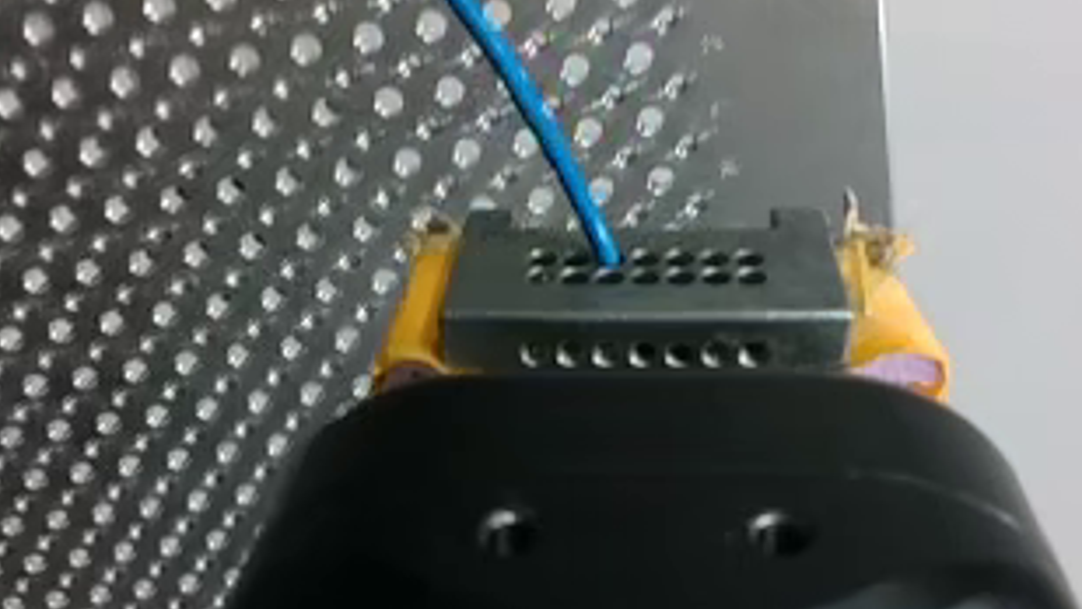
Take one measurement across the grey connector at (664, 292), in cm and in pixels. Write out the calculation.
True span ≈ 4.7 cm
Opposite edges: (446, 292), (845, 292)
Span in pixels = 845 - 446 = 399 px
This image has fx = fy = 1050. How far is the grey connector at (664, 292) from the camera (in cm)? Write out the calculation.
Depth = focal length · true span / span in pixels = 1050 · 4.7 / 399 = 12.4 cm
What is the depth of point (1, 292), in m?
0.370
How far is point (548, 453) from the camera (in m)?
0.084
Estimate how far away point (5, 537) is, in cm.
42.8
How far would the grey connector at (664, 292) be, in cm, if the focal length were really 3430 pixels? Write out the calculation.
Depth = focal length · true span / span in pixels = 3430 · 4.7 / 399 = 40.4 cm
